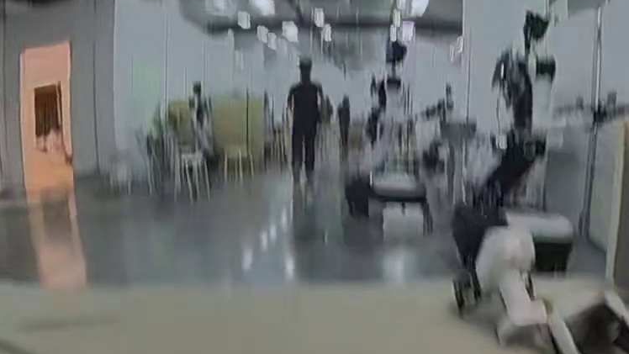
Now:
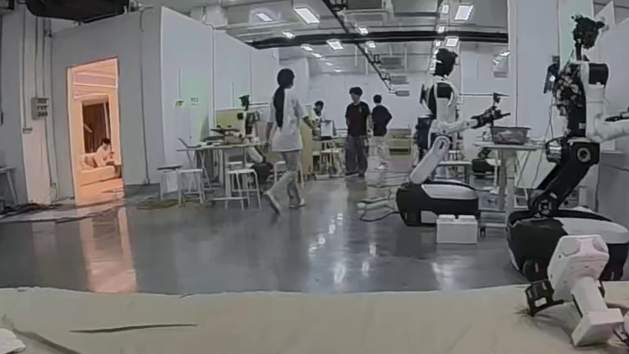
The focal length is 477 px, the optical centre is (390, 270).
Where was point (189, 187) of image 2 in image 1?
[139, 176]
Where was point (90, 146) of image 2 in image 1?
[41, 133]
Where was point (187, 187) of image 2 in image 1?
[136, 176]
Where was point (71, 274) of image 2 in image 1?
[20, 264]
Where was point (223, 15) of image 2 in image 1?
[178, 0]
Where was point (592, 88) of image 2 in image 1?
[539, 83]
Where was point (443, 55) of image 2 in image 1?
[394, 47]
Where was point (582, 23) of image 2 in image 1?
[531, 17]
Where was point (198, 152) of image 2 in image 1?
[148, 140]
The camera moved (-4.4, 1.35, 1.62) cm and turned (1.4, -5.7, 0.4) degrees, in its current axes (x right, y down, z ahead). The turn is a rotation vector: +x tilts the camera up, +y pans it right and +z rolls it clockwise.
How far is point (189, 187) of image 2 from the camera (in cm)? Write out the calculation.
Match in image 1: (139, 176)
Lens distortion: too large to triangulate
Depth by eye ≈ 598.5 cm
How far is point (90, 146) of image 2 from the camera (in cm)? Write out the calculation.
Match in image 1: (41, 133)
Lens distortion: too large to triangulate
Depth by eye ≈ 646.3 cm
